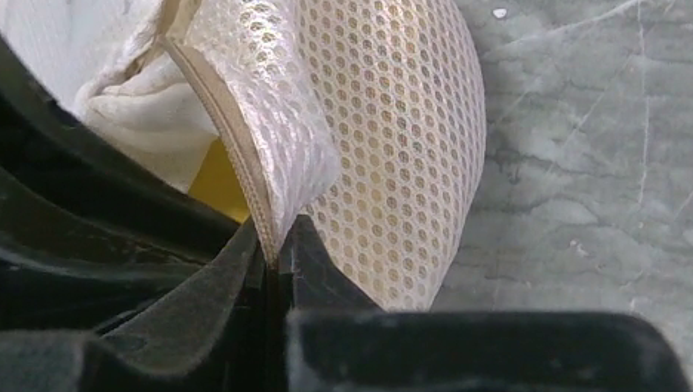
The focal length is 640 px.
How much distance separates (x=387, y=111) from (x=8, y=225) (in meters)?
0.100

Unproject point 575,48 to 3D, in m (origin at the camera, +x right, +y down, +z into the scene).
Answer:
(0.079, -0.052, 0.225)

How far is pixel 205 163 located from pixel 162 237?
0.055m

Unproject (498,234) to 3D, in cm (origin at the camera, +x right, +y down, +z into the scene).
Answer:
(5.4, 1.3, 23.7)

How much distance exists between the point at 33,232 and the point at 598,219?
0.581ft

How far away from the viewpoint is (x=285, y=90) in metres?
0.141

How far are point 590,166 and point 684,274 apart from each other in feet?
0.147

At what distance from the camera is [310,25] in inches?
6.87

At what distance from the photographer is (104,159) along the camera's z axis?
0.166 meters

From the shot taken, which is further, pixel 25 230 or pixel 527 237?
pixel 527 237

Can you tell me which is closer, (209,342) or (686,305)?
(209,342)

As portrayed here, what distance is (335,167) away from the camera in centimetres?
15.5

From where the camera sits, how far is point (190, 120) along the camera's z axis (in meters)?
0.209

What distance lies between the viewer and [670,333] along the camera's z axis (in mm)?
218

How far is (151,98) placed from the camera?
8.25 inches

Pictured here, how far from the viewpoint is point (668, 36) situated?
8.46 inches

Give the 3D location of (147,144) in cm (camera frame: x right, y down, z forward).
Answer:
(-7.0, -1.8, 22.1)

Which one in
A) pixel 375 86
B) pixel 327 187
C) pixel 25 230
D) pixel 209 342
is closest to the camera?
pixel 209 342

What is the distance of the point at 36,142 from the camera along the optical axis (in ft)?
0.495

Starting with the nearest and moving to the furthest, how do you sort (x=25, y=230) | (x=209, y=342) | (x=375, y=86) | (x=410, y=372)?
(x=410, y=372), (x=209, y=342), (x=25, y=230), (x=375, y=86)

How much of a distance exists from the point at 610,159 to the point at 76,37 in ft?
0.715

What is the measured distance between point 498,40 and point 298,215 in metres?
0.132
